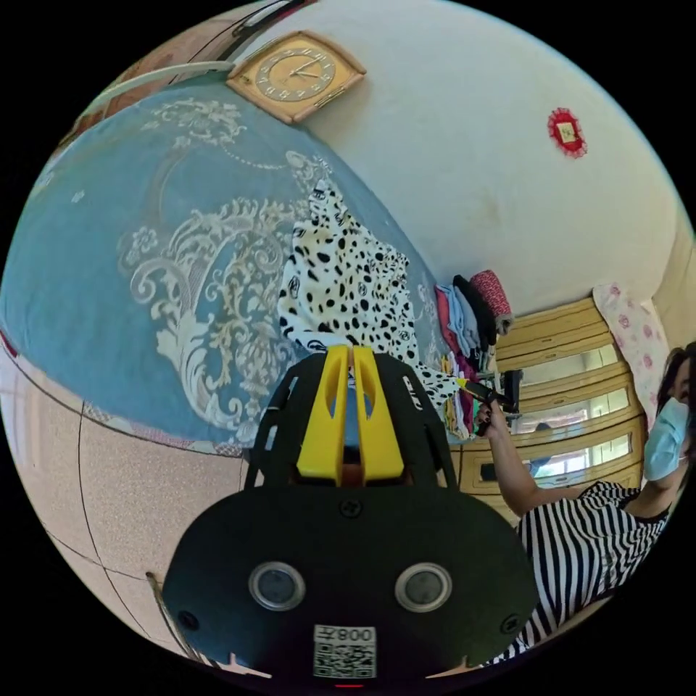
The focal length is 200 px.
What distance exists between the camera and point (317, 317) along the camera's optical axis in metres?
0.36

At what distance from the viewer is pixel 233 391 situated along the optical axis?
0.751 ft

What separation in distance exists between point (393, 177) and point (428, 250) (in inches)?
18.80

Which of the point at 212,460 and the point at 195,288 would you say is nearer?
the point at 195,288

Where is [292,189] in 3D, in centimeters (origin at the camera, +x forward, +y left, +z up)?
(38.3, 13.7, 39.0)

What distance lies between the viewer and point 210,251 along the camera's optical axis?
0.753ft

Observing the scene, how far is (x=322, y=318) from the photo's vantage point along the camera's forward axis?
0.37 meters

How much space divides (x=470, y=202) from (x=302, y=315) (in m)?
1.04

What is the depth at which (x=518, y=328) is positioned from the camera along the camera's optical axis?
1443mm

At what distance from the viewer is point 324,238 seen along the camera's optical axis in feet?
1.40

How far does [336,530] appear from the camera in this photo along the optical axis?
4.1cm

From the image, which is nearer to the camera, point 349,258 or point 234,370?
point 234,370

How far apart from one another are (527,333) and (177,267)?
2.11 metres

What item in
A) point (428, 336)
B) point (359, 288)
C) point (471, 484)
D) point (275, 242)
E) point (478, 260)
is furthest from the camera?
point (471, 484)

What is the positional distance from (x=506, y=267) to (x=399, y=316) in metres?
1.08

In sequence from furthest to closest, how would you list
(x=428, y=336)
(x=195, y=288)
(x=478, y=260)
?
(x=478, y=260) → (x=428, y=336) → (x=195, y=288)

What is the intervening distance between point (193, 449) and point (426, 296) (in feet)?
3.87

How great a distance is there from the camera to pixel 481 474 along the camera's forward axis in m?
1.30

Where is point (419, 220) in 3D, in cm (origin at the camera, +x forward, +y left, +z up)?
(88.4, -35.7, 68.5)

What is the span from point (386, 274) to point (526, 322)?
5.402ft

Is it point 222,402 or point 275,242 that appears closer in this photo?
point 222,402

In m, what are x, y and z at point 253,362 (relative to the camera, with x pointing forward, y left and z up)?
(0.258, 0.131, -0.013)

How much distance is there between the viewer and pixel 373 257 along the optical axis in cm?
59.4
